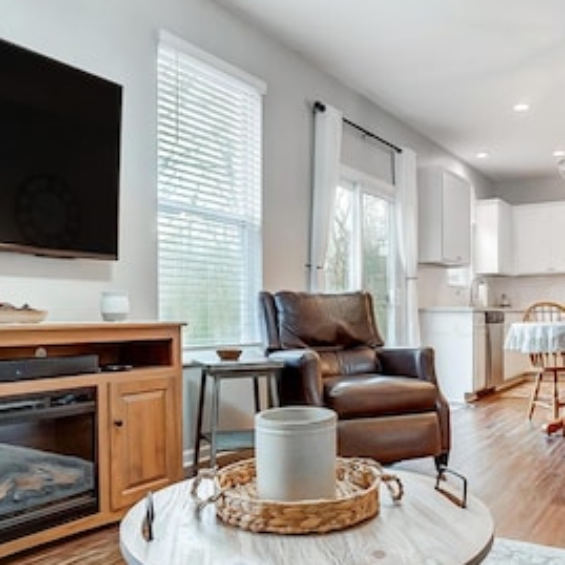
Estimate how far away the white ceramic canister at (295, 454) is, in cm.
114.6
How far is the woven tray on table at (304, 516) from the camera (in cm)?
108.7
